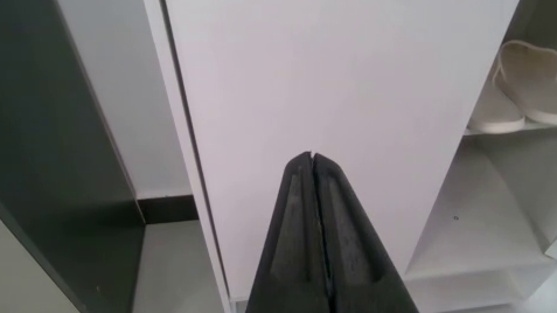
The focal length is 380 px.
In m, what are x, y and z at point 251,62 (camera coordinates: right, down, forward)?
(-0.020, -0.069, 0.287)

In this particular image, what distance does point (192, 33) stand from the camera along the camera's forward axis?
0.268 meters

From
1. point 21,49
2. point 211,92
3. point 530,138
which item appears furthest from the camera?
point 530,138

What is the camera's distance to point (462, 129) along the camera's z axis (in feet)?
1.166

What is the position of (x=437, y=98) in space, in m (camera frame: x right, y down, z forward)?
(0.137, -0.049, 0.329)

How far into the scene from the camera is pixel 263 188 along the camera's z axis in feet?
1.244

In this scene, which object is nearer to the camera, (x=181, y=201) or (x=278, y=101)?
(x=278, y=101)

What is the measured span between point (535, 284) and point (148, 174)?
697mm

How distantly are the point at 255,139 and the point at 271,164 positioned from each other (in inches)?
1.32

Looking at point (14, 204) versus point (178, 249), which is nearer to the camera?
point (14, 204)

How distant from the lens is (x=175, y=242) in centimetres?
74.8

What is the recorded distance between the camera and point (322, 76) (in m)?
0.302

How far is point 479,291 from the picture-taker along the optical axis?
0.635 metres

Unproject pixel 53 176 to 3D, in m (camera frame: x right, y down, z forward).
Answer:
(-0.269, 0.025, 0.452)

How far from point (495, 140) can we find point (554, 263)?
0.234 meters

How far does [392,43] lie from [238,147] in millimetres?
152

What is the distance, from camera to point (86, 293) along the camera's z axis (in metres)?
0.497

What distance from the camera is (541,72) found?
0.503 m

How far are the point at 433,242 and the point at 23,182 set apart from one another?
1.792 feet

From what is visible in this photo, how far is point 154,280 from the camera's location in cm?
69.2

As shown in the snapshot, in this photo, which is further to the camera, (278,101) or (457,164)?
(457,164)

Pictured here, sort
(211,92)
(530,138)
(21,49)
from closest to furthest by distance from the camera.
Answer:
(211,92)
(21,49)
(530,138)

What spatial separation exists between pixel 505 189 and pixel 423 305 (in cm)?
24.4
